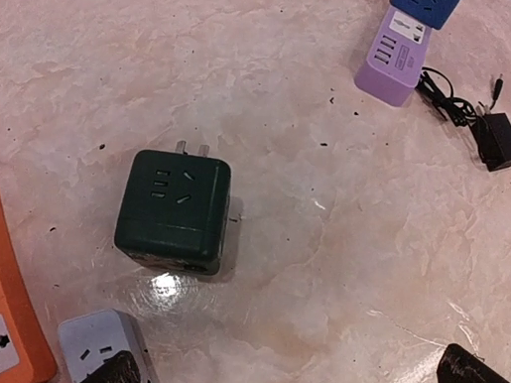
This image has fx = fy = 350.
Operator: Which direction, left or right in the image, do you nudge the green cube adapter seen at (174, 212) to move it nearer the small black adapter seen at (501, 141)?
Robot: right
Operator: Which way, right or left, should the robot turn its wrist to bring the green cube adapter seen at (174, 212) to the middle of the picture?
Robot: left
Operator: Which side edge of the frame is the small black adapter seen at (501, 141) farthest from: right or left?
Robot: left
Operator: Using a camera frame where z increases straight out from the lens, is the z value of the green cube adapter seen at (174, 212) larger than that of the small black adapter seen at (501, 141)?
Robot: no
